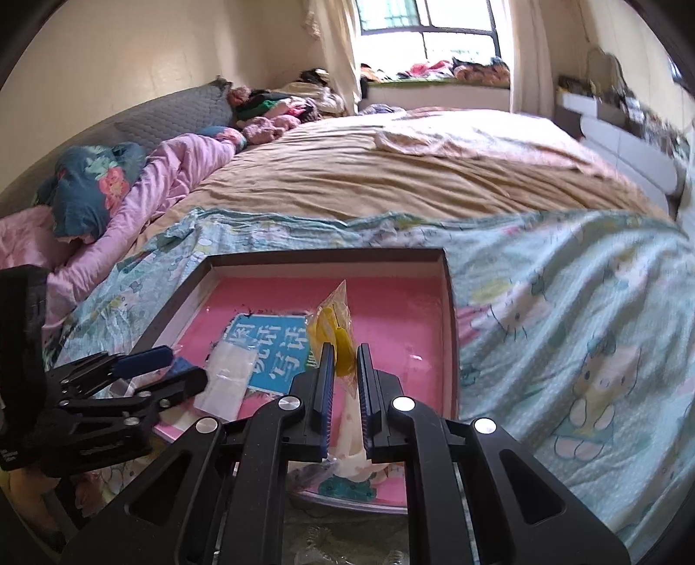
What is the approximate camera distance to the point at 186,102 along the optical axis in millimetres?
1278

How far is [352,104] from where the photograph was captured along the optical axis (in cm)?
195.5

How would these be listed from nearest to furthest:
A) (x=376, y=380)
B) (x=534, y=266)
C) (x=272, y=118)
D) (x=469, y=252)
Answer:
(x=376, y=380) → (x=534, y=266) → (x=469, y=252) → (x=272, y=118)

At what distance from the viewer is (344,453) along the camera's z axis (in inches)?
5.24

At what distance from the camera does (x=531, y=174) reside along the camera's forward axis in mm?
425

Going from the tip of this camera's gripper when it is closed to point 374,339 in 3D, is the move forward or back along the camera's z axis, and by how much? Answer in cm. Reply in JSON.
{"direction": "forward", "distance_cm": 9.5}

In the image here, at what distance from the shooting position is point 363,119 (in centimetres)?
121.3

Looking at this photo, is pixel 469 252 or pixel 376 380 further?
pixel 469 252

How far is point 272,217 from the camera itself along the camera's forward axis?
1.492ft

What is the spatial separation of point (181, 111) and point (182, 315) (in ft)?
5.87

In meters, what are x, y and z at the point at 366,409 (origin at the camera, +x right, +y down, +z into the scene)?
(0.007, 0.038, 0.077)

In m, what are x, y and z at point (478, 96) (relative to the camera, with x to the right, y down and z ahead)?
(1.249, -1.780, 1.798)

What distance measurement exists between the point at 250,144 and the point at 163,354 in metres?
1.47

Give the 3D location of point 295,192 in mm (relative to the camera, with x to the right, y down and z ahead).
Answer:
(-107, -202, 547)

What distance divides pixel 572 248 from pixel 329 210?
0.37m

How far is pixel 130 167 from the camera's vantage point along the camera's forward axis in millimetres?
523

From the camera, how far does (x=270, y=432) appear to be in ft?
0.20

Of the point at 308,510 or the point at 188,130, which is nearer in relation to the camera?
the point at 308,510

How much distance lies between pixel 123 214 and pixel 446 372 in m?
0.82

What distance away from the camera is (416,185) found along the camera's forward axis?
450 mm

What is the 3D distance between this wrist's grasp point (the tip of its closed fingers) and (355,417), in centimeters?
4.6

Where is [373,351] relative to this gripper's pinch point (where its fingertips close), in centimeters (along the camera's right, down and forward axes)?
(2.2, 1.7, 8.5)

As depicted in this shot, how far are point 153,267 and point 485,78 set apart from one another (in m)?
2.81

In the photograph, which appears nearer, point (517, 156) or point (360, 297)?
point (360, 297)

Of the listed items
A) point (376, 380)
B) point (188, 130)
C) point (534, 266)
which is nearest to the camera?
point (376, 380)

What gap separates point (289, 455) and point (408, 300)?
0.674 feet

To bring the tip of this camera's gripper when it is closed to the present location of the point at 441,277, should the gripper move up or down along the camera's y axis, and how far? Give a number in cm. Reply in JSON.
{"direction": "up", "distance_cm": 4.5}
